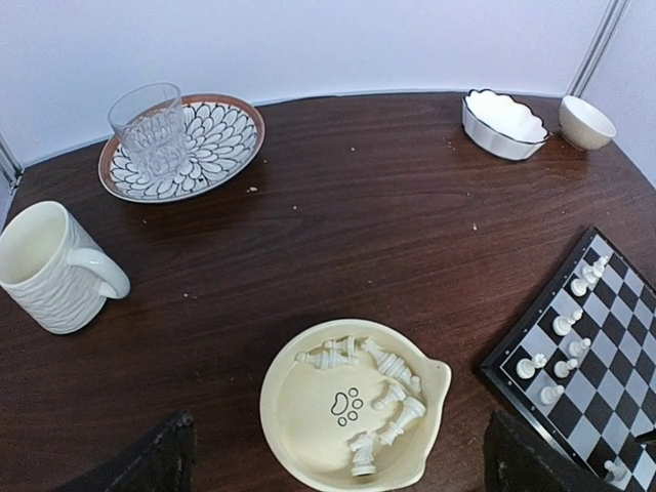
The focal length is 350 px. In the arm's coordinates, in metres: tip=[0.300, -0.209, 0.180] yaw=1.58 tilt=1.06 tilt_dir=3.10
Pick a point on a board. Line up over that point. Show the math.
Board: pixel (592, 424)
Where the gripper would land: (320, 458)
Error right in the picture ≈ 0.247 m
Error up in the picture ≈ 0.000 m
Picture right, in the arm's axes = (cos(yaw), sin(yaw)) = (cos(1.58), sin(1.58)) = (-0.009, 1.000)
Picture up, in the arm's axes = (-sin(yaw), cos(yaw)) = (-1.000, -0.009)
Move = error right × picture right + error up × picture up = 0.247 × (-0.009, 1.000) + 0.000 × (-1.000, -0.009) = (-0.002, 0.247) m
Goal = tip + move = (0.300, -0.209) + (-0.002, 0.247) = (0.298, 0.038) m
Distance to move = √((-0.002)² + 0.247²) = 0.247 m
Lined up before the move (within 0.02 m)? 0.247 ≥ 0.02, so no
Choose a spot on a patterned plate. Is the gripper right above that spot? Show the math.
Patterned plate: pixel (223, 125)
Where the gripper would land: (320, 458)
Error right in the picture ≈ -0.141 m
Error up in the picture ≈ 0.370 m
Picture right, in the arm's axes = (cos(yaw), sin(yaw)) = (cos(1.58), sin(1.58)) = (-0.009, 1.000)
Picture up, in the arm's axes = (-sin(yaw), cos(yaw)) = (-1.000, -0.009)
Move = error right × picture right + error up × picture up = -0.141 × (-0.009, 1.000) + 0.370 × (-1.000, -0.009) = (-0.369, -0.144) m
Goal = tip + move = (0.300, -0.209) + (-0.369, -0.144) = (-0.069, -0.353) m
Distance to move = √((-0.369)² + (-0.144)²) = 0.396 m
Lined up (within 0.02 m)? 0.396 ≥ 0.02, so no
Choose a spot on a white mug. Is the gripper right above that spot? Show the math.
White mug: pixel (57, 274)
Where the gripper would land: (320, 458)
Error right in the picture ≈ -0.218 m
Error up in the picture ≈ 0.100 m
Picture right, in the arm's axes = (cos(yaw), sin(yaw)) = (cos(1.58), sin(1.58)) = (-0.009, 1.000)
Picture up, in the arm's axes = (-sin(yaw), cos(yaw)) = (-1.000, -0.009)
Move = error right × picture right + error up × picture up = -0.218 × (-0.009, 1.000) + 0.100 × (-1.000, -0.009) = (-0.098, -0.219) m
Goal = tip + move = (0.300, -0.209) + (-0.098, -0.219) = (0.202, -0.428) m
Distance to move = √((-0.098)² + (-0.219)²) = 0.240 m
Lined up (within 0.02 m)? 0.240 ≥ 0.02, so no
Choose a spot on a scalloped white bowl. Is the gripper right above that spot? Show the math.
Scalloped white bowl: pixel (495, 132)
Where the gripper would land: (320, 458)
Error right in the picture ≈ 0.219 m
Error up in the picture ≈ 0.365 m
Picture right, in the arm's axes = (cos(yaw), sin(yaw)) = (cos(1.58), sin(1.58)) = (-0.009, 1.000)
Picture up, in the arm's axes = (-sin(yaw), cos(yaw)) = (-1.000, -0.009)
Move = error right × picture right + error up × picture up = 0.219 × (-0.009, 1.000) + 0.365 × (-1.000, -0.009) = (-0.367, 0.216) m
Goal = tip + move = (0.300, -0.209) + (-0.367, 0.216) = (-0.067, 0.007) m
Distance to move = √((-0.367)² + 0.216²) = 0.426 m
Lined up (within 0.02 m)? 0.426 ≥ 0.02, so no
